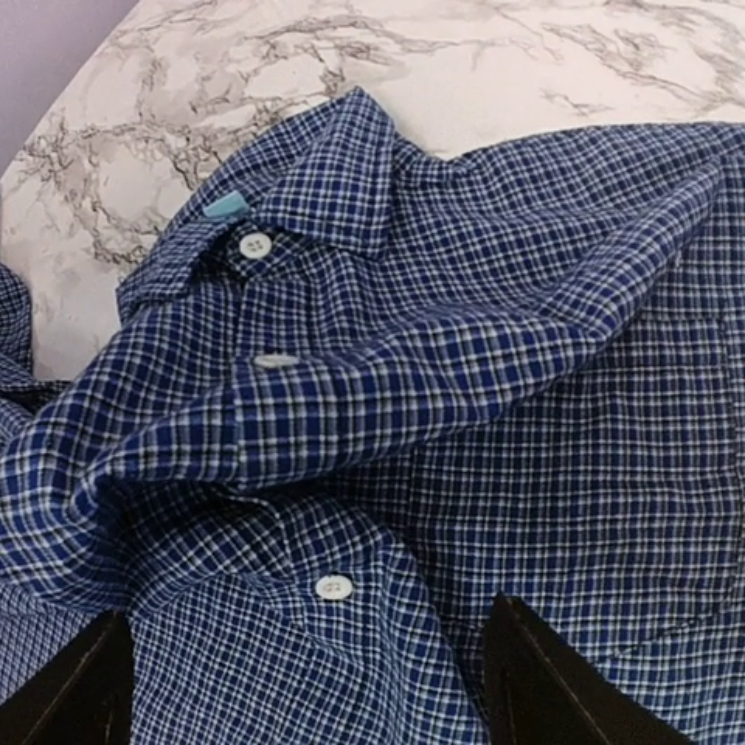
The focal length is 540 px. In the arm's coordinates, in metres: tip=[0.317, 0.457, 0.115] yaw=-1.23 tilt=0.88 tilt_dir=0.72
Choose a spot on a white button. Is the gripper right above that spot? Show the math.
White button: at (336, 585)
Where the gripper would land: (399, 603)
Gap right in the image ≈ -0.023 m
Gap up in the image ≈ 0.006 m
Image right, in the arm's axes = (cos(yaw), sin(yaw)) = (cos(-1.23), sin(-1.23)) = (0.334, -0.942)
Image up, in the arm's axes = (-sin(yaw), cos(yaw)) = (0.942, 0.334)
Move = gap right × image right + gap up × image up = -0.023 × (0.334, -0.942) + 0.006 × (0.942, 0.334) = (-0.002, 0.024) m
Goal = tip + move = (0.317, 0.457) + (-0.002, 0.024) = (0.315, 0.481) m
Distance to move = √((-0.002)² + 0.024²) = 0.024 m
Lined up (within 0.02 m)? 0.024 ≥ 0.02, so no
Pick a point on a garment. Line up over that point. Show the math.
Garment: at (530, 387)
Where the gripper would land: (399, 603)
Gap right in the image ≈ 0.047 m
Gap up in the image ≈ 0.058 m
Image right, in the arm's axes = (cos(yaw), sin(yaw)) = (cos(-1.23), sin(-1.23)) = (0.334, -0.942)
Image up, in the arm's axes = (-sin(yaw), cos(yaw)) = (0.942, 0.334)
Move = gap right × image right + gap up × image up = 0.047 × (0.334, -0.942) + 0.058 × (0.942, 0.334) = (0.070, -0.025) m
Goal = tip + move = (0.317, 0.457) + (0.070, -0.025) = (0.387, 0.432) m
Distance to move = √(0.070² + (-0.025)²) = 0.074 m
Lined up before the move (within 0.02 m)? 0.074 ≥ 0.02, so no
